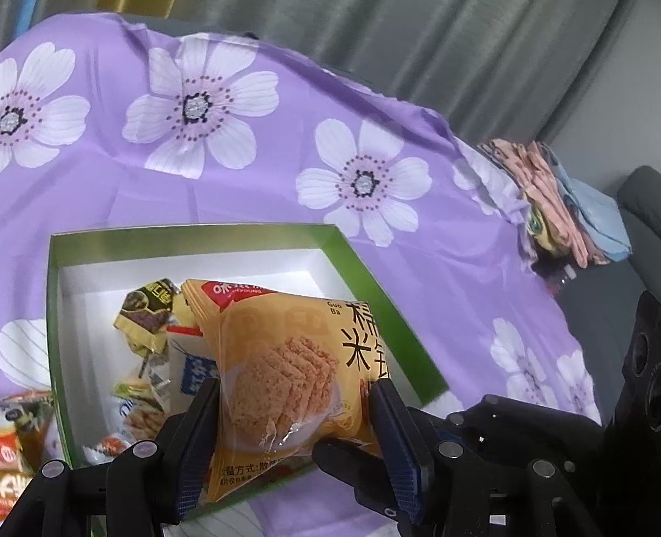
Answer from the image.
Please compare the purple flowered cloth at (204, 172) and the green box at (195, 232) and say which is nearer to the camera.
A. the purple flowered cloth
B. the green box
B
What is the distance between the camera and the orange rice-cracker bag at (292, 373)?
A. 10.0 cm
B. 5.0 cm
A
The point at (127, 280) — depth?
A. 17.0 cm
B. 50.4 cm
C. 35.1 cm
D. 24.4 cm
D
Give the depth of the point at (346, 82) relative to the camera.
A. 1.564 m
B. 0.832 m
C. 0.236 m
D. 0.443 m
D
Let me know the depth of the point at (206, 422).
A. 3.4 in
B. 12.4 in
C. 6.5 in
A
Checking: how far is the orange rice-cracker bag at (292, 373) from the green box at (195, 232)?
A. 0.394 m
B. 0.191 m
B
